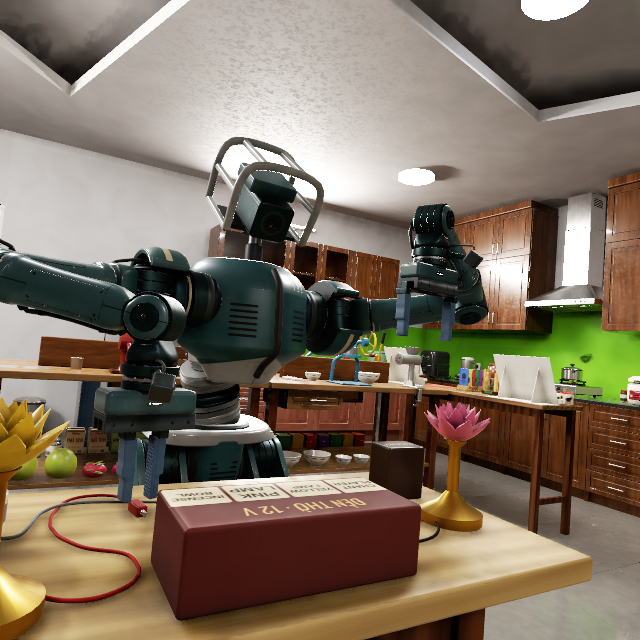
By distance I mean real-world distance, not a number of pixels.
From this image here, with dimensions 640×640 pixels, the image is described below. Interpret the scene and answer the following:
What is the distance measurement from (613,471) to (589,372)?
1.227m

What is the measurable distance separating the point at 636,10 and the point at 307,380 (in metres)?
2.821

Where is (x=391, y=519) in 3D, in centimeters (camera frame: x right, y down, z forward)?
(6.9, 19.3, 47.5)

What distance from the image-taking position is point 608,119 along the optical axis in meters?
3.299

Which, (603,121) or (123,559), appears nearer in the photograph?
(123,559)

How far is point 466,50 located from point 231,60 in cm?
139.2

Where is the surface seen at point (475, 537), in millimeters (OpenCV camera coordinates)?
(195, 272, 613)

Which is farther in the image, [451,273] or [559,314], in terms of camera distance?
[559,314]

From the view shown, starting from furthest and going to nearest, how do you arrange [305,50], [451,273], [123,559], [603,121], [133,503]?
[603,121]
[305,50]
[451,273]
[133,503]
[123,559]

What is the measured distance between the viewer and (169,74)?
3206mm

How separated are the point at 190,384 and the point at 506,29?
2.943 meters

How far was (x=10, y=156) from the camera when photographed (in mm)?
4380

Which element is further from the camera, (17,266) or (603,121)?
(603,121)

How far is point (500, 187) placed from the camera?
4.738 metres

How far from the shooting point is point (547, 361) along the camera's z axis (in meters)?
2.951

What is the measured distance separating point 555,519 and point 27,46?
4951 millimetres

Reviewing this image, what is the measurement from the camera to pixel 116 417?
556mm

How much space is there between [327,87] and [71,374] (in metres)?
2.329

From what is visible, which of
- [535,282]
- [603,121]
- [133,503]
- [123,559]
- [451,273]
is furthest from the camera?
[535,282]

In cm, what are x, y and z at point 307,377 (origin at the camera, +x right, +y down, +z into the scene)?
(-8.4, 38.6, 329.4)

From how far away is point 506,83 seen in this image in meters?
3.125

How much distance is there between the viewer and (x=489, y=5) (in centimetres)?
270.0

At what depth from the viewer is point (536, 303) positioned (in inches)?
185.18
